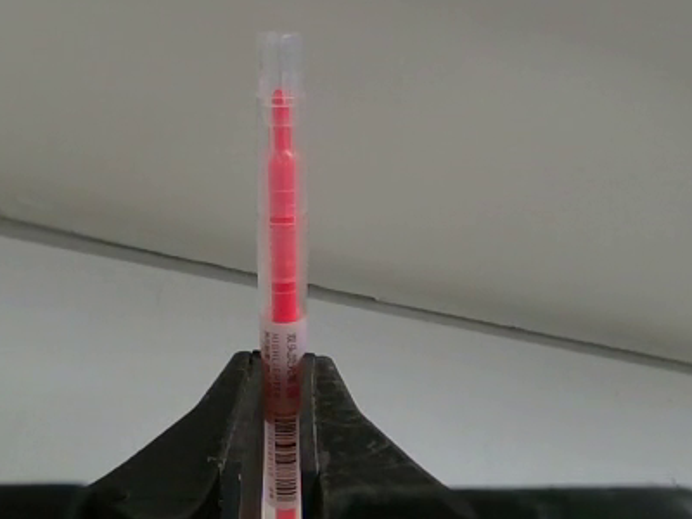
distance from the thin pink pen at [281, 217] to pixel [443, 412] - 14.8 in.
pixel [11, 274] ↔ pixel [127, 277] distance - 3.1 in.
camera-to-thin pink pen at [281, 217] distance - 5.2 in.
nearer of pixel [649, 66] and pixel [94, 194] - Pixel [649, 66].
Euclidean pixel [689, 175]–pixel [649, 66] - 3.8 in.
